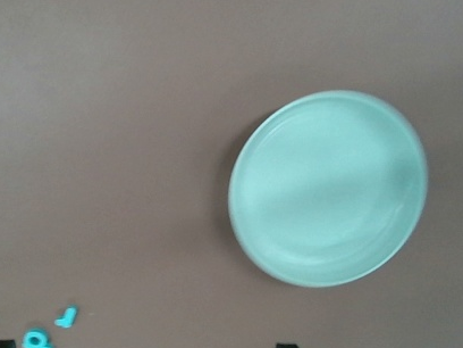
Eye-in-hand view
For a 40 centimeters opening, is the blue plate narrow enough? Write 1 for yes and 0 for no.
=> 1
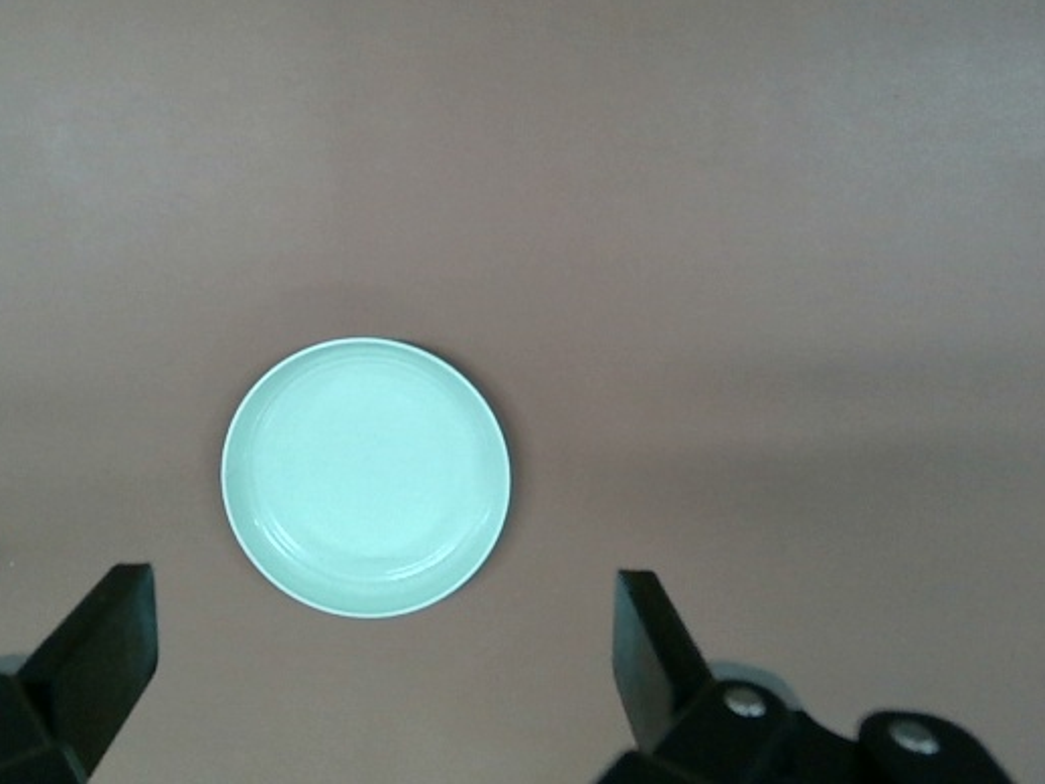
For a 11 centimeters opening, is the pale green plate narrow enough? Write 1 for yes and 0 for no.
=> 0
